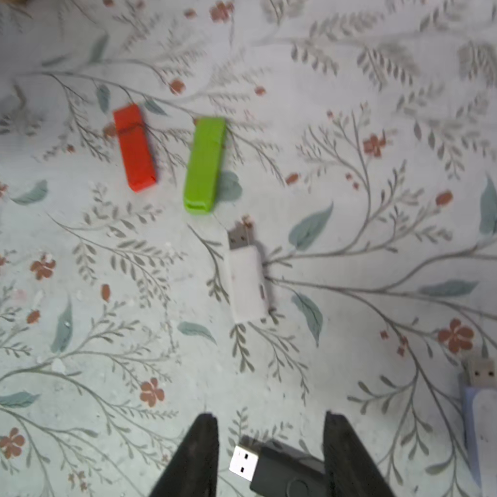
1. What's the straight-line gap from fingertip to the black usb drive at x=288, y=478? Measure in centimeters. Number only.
8.1
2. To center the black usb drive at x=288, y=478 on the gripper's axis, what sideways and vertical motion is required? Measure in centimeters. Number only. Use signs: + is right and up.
[0.8, -7.4]
